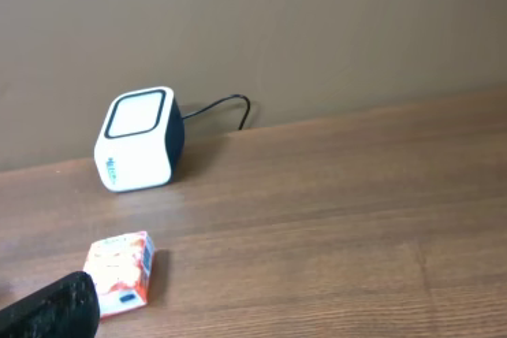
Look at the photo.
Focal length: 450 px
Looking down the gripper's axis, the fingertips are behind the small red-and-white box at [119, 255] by 0.23 m.
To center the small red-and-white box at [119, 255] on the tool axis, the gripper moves 0.17 m to the left and 0.18 m down.
